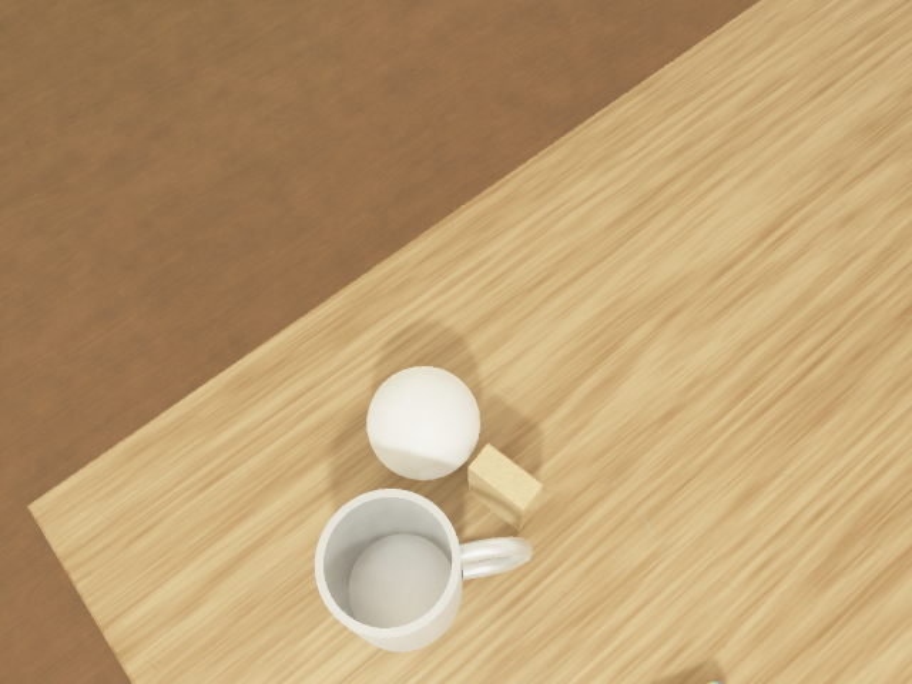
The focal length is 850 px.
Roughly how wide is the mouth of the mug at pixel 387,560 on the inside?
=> 0.06 m.
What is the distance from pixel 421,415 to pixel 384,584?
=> 0.11 m.
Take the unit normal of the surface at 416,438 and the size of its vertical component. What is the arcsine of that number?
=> 56 deg.
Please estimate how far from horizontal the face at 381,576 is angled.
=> 0 deg.
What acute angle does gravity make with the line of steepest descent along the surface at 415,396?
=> 81 deg.
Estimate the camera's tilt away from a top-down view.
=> 25 deg.
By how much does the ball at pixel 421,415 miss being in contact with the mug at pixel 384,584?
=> 0.02 m.
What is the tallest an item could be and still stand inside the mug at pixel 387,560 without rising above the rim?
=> 0.09 m.
